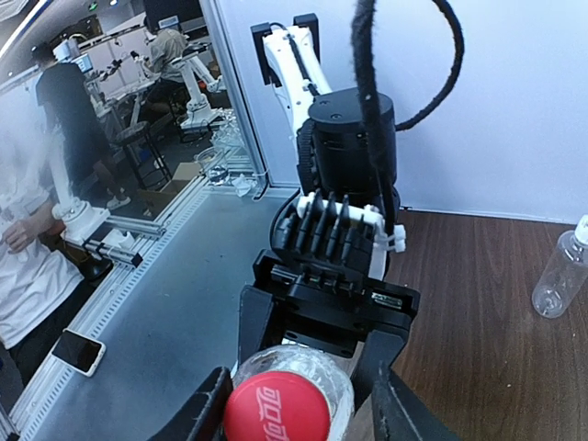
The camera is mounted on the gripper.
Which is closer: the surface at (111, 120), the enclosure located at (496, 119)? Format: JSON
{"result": "enclosure located at (496, 119)"}

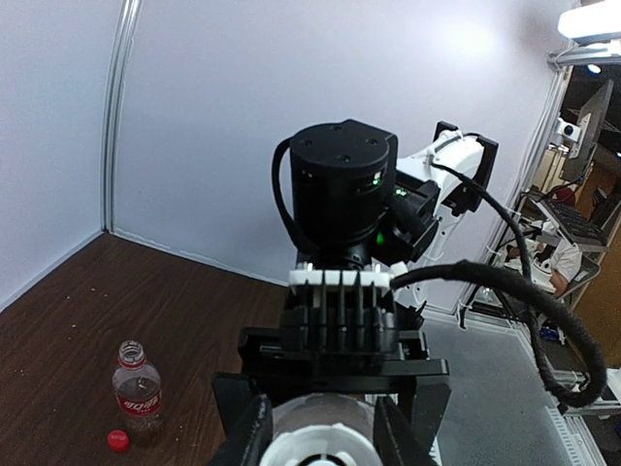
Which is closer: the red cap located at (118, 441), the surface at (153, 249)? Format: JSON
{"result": "red cap located at (118, 441)"}

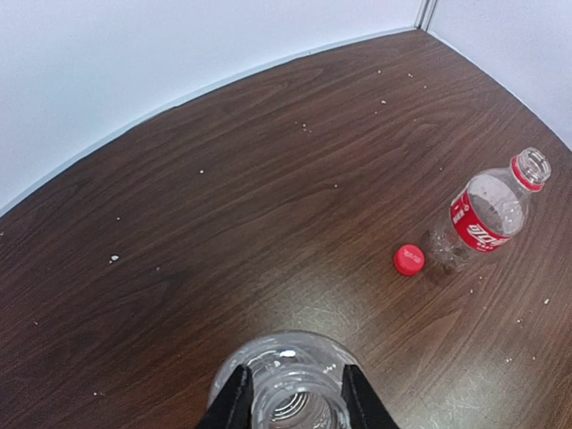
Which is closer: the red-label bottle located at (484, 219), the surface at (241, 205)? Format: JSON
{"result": "red-label bottle located at (484, 219)"}

